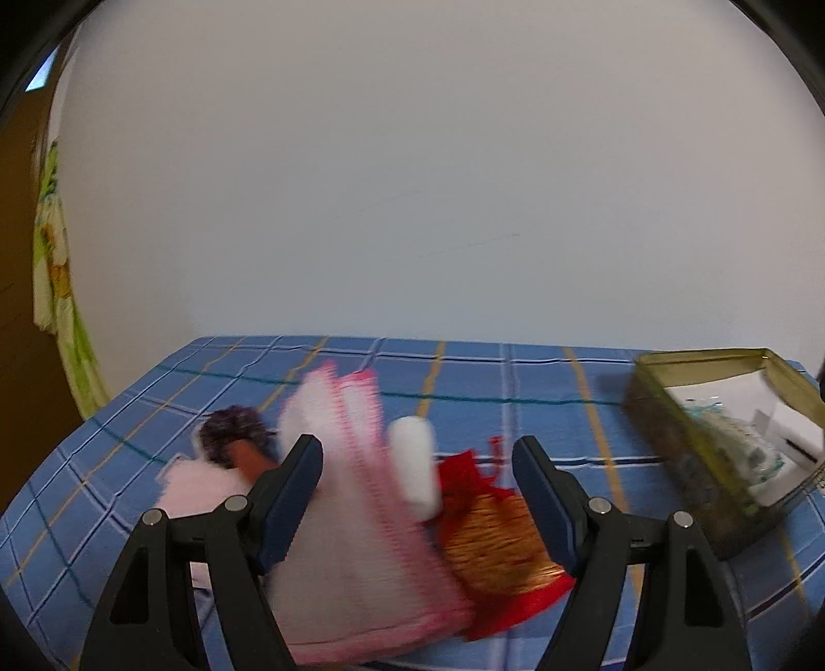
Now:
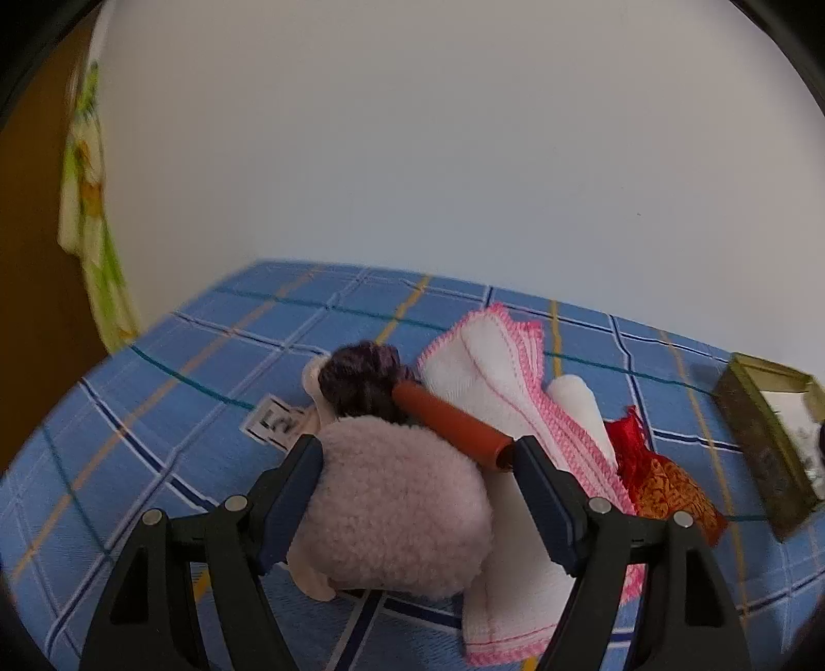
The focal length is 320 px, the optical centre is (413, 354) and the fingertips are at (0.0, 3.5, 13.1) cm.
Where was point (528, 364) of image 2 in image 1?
[347, 412]
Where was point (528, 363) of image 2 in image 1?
[346, 411]
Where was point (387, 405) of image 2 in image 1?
[243, 455]
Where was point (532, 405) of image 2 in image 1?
[339, 450]
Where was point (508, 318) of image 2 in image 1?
[335, 372]
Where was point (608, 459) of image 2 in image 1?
[415, 499]
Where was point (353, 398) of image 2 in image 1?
[216, 451]
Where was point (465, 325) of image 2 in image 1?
[303, 384]
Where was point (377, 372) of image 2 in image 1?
[236, 429]
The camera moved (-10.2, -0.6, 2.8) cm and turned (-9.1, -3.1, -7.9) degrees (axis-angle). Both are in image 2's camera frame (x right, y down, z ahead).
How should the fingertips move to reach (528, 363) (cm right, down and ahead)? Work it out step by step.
Same point in image 1: (346, 411)
Lens distortion: small
Corrected for the turn = (346, 411) rotated by (9.1, 3.1, 7.9) degrees = (361, 351)
Disparity in x = 361 - 528 = -167 px
Pixels from centre = 361 - 413 = -52 px
Depth = (focal length * move right - pixels from centre * move ahead) / disparity = (320 * (-10.2) - (-52) * 2.8) / (-167) = (-3264 - (-145.6)) / (-167) = -3118.4 / (-167) = 18.7 cm
Right of the camera ~ 7.0 cm
Down from the camera ~ 0.5 cm
From the fingertips = (right, down, depth) - fingertips = (7.0, 0.5, 18.7) - (0.0, 3.5, 13.1) = (7.0, -3.0, 5.6) cm
Would closing now pinch that exact spot? no
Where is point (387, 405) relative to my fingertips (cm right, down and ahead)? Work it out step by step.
Same point in image 1: (243, 455)
Lens distortion: too large to triangulate
Depth ~ 17.2 cm
Right of the camera = (x - centre x) * depth / focal length = (387 - 413) * 17.2 / 320 = -1.4 cm
Down from the camera = (y - centre y) * depth / focal length = (405 - 354) * 17.2 / 320 = 2.7 cm
From the fingertips = (right, down, depth) - fingertips = (-1.4, 2.7, 17.2) - (0.0, 3.5, 13.1) = (-1.4, -0.8, 4.1) cm
Would closing now pinch that exact spot? no
